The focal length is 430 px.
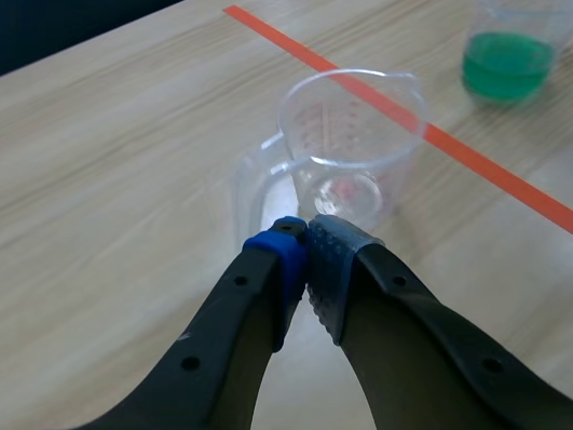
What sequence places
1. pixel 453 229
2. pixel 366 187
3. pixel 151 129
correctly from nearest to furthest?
pixel 366 187, pixel 453 229, pixel 151 129

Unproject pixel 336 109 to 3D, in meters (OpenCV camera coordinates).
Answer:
(0.036, -0.077, 0.313)

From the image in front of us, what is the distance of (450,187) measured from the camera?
13.33 inches

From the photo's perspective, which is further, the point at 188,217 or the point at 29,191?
the point at 29,191

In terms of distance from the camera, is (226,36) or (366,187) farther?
(226,36)

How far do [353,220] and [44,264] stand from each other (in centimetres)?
23.5

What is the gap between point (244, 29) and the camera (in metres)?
0.514

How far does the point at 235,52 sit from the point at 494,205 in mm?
321

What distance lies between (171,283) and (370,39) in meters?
0.353

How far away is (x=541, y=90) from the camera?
404 millimetres

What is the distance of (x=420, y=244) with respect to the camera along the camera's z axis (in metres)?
0.307

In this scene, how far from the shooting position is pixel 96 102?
440mm

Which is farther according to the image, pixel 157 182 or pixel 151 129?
pixel 151 129

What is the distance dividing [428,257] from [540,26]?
215 mm

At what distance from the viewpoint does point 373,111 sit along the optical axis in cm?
30.7

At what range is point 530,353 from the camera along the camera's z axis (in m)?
0.254

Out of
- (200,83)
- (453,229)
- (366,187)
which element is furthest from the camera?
(200,83)

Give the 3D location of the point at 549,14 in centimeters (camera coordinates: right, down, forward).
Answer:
(21.0, -16.0, 34.3)

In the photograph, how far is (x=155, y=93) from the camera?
443 millimetres

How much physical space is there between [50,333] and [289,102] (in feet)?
0.740

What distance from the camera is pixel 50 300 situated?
0.295m

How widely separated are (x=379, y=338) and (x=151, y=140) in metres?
0.355

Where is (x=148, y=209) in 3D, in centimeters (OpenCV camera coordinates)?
(-11.3, -0.5, 34.4)
